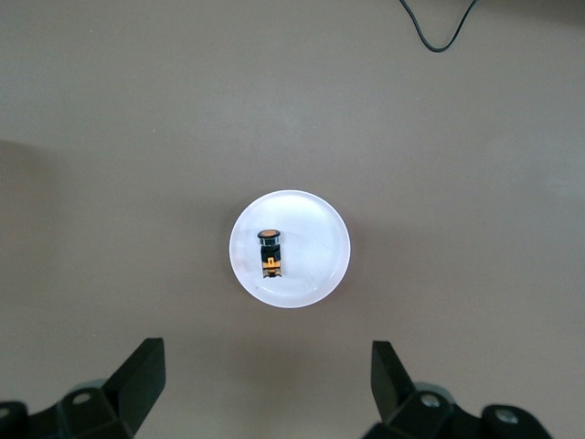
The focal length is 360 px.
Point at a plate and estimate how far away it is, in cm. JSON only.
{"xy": [315, 249], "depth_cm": 55.4}
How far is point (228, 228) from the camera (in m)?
0.555
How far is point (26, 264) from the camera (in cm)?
56.1
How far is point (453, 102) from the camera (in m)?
0.528
